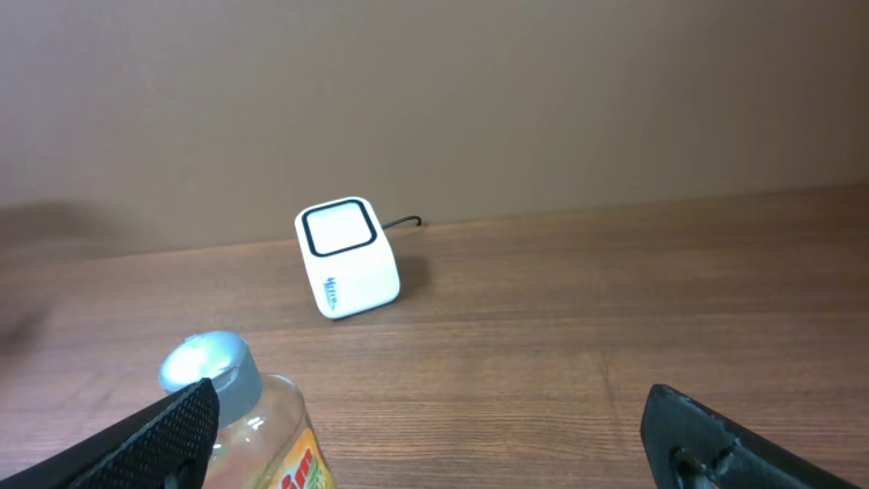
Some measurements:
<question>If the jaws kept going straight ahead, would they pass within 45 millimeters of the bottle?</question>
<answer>no</answer>
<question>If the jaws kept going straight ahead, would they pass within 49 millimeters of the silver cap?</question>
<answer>no</answer>
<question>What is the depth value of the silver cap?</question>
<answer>about 160 millimeters</answer>
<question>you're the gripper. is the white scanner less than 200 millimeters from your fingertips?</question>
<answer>no</answer>
